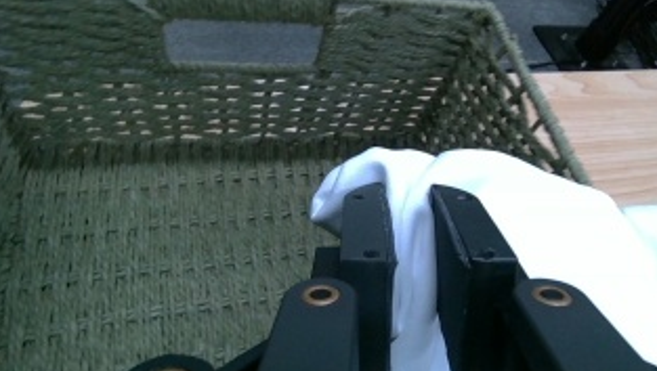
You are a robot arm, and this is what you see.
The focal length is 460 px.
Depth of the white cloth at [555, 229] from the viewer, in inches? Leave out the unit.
4.8

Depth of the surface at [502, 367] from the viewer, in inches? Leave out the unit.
3.0

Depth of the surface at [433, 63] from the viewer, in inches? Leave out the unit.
11.1

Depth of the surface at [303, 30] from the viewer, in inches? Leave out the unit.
56.7

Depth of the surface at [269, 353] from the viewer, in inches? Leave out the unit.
2.3

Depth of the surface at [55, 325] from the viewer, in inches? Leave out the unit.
9.3

